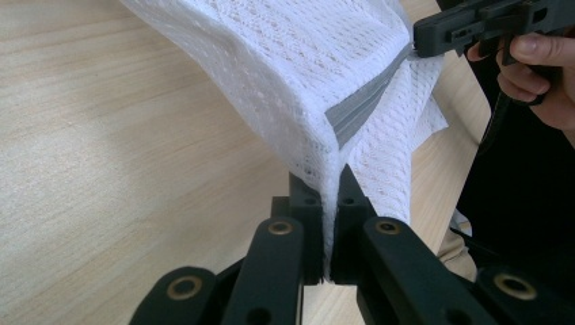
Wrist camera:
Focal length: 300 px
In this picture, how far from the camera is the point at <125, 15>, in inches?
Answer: 5.1 inches
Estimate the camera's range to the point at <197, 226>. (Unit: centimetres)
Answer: 12.6 centimetres
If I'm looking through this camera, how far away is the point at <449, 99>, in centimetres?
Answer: 36.9 centimetres
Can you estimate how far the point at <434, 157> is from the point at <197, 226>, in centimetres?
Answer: 25.6 centimetres
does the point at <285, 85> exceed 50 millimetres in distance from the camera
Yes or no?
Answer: Yes
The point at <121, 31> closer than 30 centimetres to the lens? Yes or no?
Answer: Yes
